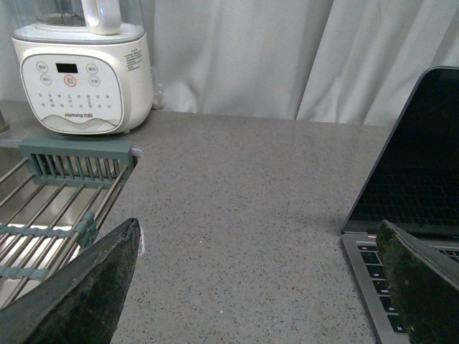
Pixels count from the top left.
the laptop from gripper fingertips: 10in
